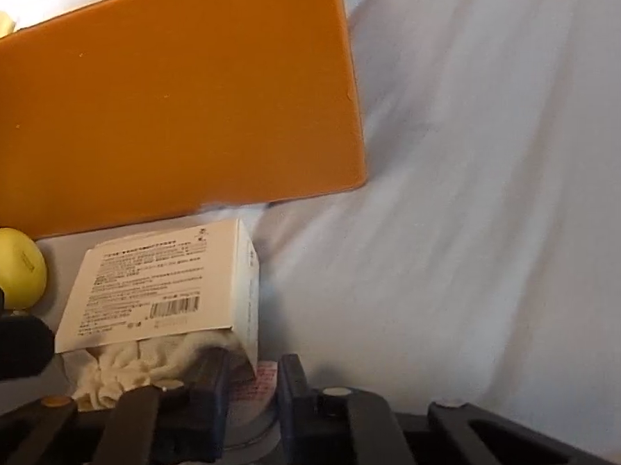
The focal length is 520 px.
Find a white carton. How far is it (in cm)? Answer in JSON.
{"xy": [160, 288], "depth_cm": 15.7}
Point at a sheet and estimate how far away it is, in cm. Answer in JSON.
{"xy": [472, 87], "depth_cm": 22.4}
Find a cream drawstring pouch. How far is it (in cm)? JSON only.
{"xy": [123, 365], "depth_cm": 14.0}
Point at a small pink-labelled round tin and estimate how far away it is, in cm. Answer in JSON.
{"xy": [255, 386], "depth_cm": 13.6}
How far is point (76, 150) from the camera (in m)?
0.181
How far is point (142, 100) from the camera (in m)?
0.159
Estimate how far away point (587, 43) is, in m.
0.224
